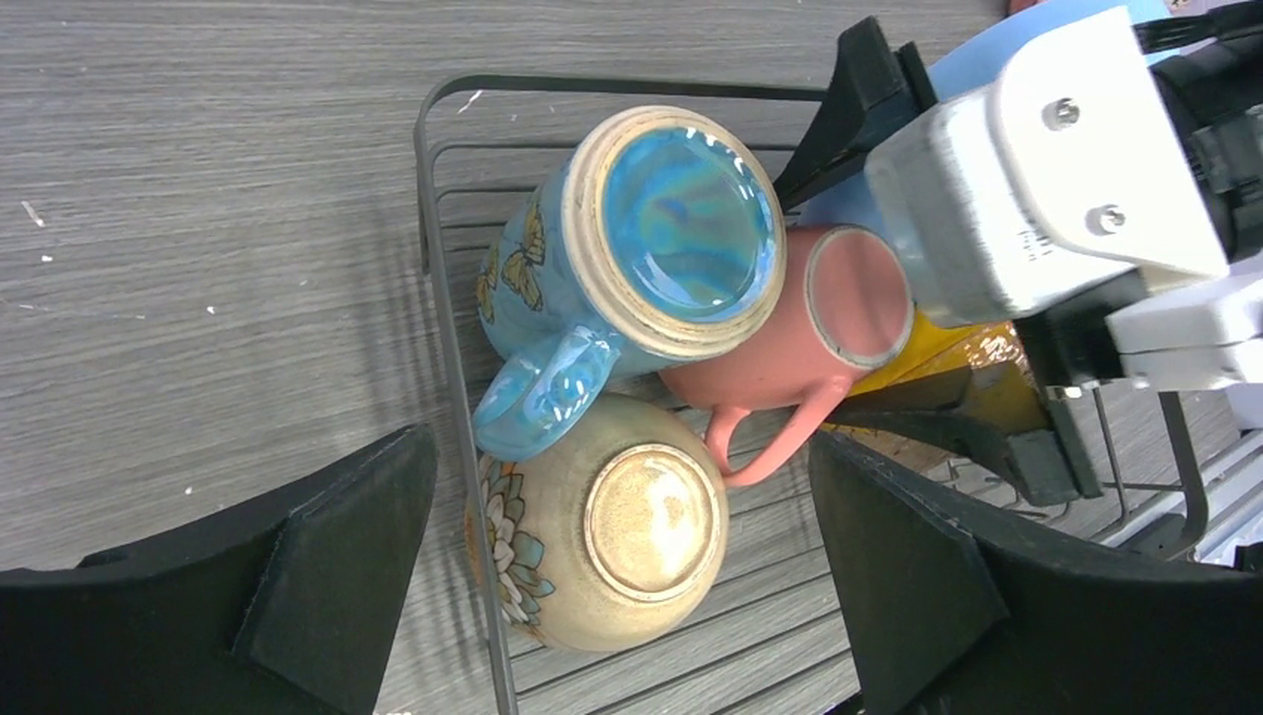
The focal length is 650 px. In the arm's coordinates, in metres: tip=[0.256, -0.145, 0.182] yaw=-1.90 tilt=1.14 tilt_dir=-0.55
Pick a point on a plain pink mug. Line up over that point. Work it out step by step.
Plain pink mug: pixel (834, 331)
Where the gripper would land: (534, 455)
Error right in the image ≈ 0.108 m
Error up in the image ≈ 0.049 m
Image right, in the arm's axes = (cos(yaw), sin(yaw)) = (cos(-1.90), sin(-1.90)) = (-0.323, -0.946)
Image up, in the arm's axes = (-sin(yaw), cos(yaw)) = (0.946, -0.323)
Move = error right * image right + error up * image up = 0.108 * (-0.323, -0.946) + 0.049 * (0.946, -0.323) = (0.011, -0.118) m
New position = tip + move = (0.256, -0.145) + (0.011, -0.118) = (0.267, -0.263) m
Distance to move = sqrt(0.011^2 + (-0.118)^2) = 0.119 m
Lined up before moving (within 0.02 m)? 0.119 >= 0.02, so no
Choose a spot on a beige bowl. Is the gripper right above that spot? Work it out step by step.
Beige bowl: pixel (606, 513)
Where the gripper would land: (534, 455)
Error right in the image ≈ 0.036 m
Error up in the image ≈ -0.018 m
Image right, in the arm's axes = (cos(yaw), sin(yaw)) = (cos(-1.90), sin(-1.90)) = (-0.323, -0.946)
Image up, in the arm's axes = (-sin(yaw), cos(yaw)) = (0.946, -0.323)
Move = error right * image right + error up * image up = 0.036 * (-0.323, -0.946) + (-0.018) * (0.946, -0.323) = (-0.029, -0.028) m
New position = tip + move = (0.256, -0.145) + (-0.029, -0.028) = (0.227, -0.173) m
Distance to move = sqrt((-0.029)^2 + (-0.028)^2) = 0.040 m
Lined up (within 0.02 m)? 0.040 >= 0.02, so no
